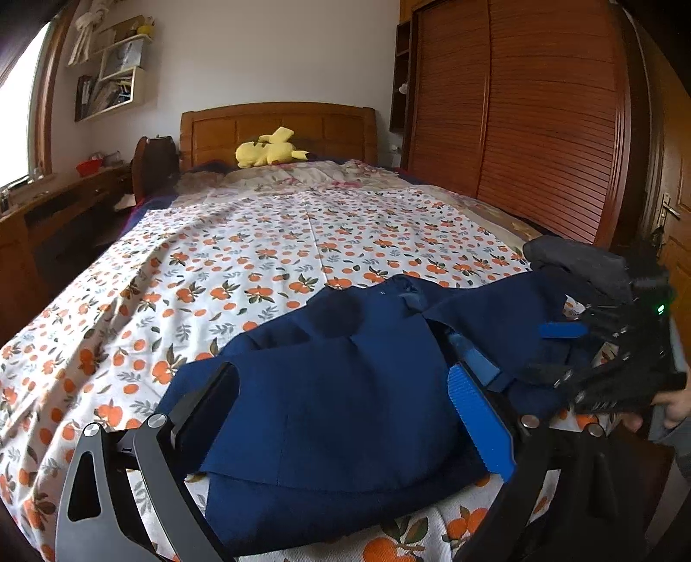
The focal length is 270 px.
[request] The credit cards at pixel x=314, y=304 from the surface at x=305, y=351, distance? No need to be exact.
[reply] I'd need a view that shows the credit cards, and this one doesn't.
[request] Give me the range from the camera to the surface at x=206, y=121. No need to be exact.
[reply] 143 cm
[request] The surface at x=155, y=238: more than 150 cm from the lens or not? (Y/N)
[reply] N
